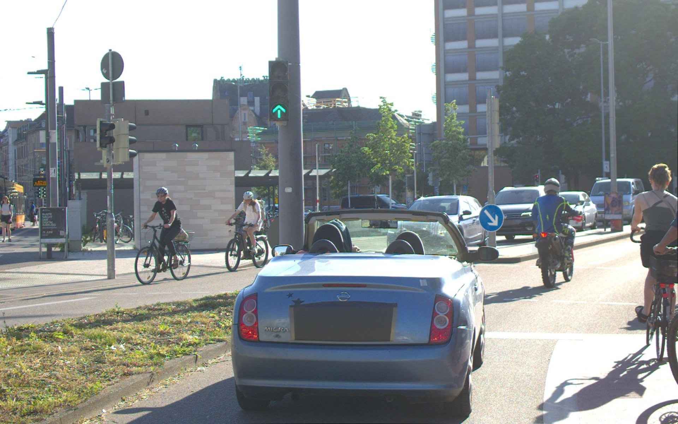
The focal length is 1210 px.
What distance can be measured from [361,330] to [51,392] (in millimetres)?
2473

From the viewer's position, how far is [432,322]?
767cm

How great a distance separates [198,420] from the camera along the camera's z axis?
827cm

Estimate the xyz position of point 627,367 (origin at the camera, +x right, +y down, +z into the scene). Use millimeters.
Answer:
(2618, 1430, 10887)

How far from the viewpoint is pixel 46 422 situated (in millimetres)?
7534

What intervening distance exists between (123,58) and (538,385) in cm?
1635

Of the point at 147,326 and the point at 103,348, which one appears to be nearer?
the point at 103,348

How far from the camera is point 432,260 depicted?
904 cm

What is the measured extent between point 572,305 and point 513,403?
7878 millimetres

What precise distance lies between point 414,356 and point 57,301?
12149 millimetres

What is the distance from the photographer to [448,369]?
7.67 m

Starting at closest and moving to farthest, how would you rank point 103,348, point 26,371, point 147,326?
point 26,371
point 103,348
point 147,326

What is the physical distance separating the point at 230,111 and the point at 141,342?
6177 cm

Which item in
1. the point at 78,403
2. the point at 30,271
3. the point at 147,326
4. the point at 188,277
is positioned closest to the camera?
the point at 78,403

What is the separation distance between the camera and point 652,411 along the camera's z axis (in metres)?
8.66

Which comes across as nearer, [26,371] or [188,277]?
[26,371]

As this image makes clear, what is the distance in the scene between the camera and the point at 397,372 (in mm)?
7598

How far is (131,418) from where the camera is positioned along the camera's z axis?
8274 millimetres

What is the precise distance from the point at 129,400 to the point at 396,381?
219 cm

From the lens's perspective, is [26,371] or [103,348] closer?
[26,371]

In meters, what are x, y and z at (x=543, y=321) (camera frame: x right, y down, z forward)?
(2.51, 1.36, 14.68)

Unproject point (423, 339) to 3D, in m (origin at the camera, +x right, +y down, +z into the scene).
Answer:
(0.55, 0.83, 7.64)

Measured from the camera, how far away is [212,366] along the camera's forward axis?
420 inches
